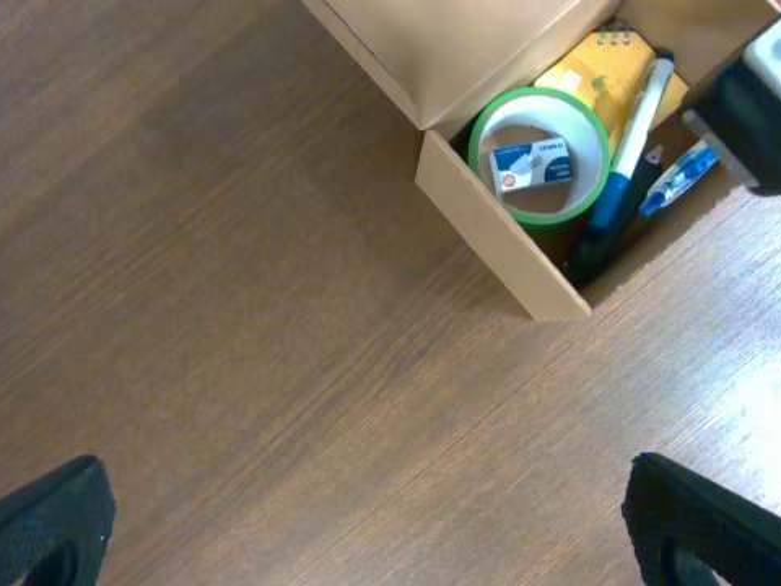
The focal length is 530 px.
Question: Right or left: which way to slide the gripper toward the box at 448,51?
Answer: right

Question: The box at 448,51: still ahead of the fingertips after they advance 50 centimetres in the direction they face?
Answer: nope

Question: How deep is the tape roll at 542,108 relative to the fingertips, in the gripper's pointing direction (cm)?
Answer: roughly 30.3 centimetres

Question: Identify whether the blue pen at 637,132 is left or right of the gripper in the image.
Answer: right

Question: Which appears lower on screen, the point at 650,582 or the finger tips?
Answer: the point at 650,582

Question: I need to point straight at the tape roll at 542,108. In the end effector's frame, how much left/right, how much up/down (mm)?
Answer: right: 112 millimetres, then up: 29 millimetres

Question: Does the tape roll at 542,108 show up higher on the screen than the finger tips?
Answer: yep

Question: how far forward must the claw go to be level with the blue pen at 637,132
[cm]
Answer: roughly 28.1 centimetres

